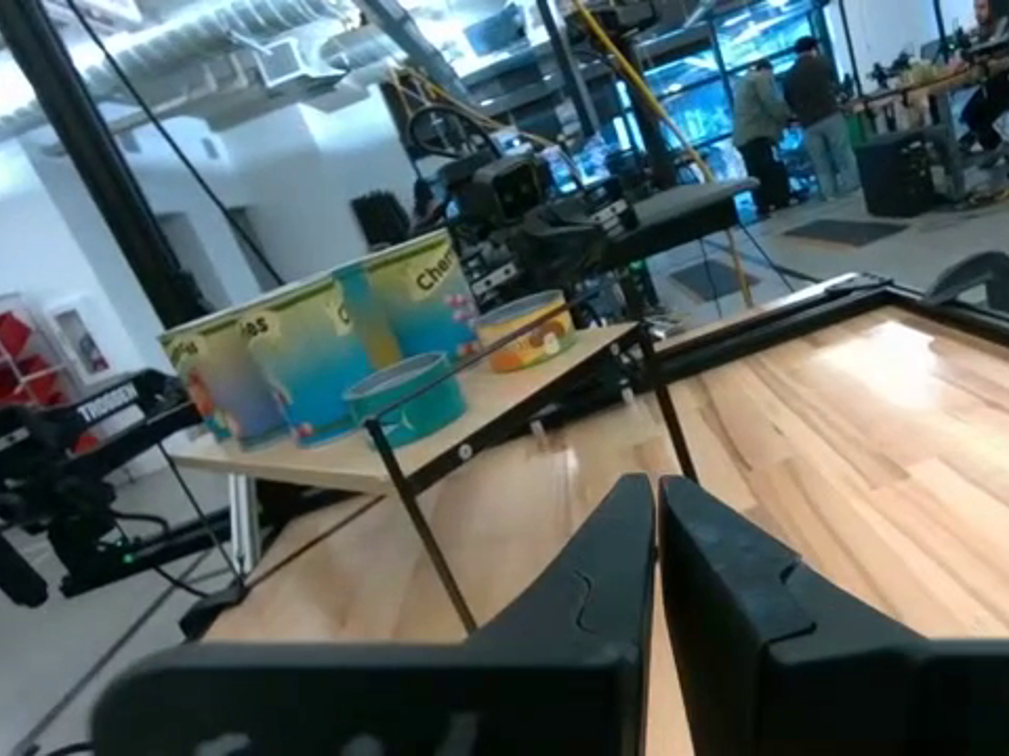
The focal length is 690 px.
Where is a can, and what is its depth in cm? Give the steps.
Pixel: (299, 334)
Endpoints: (270, 383), (359, 339)
Apparent size = √((359 − 270)² + (383 − 339)²) = 99 px
True size ≈ 6.0 cm
Depth = focal length × true size ÷ apparent size = 690 × 6.0 ÷ 99 = 41.8 cm
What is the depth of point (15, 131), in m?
4.222
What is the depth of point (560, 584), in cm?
6.9
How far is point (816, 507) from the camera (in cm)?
44.7
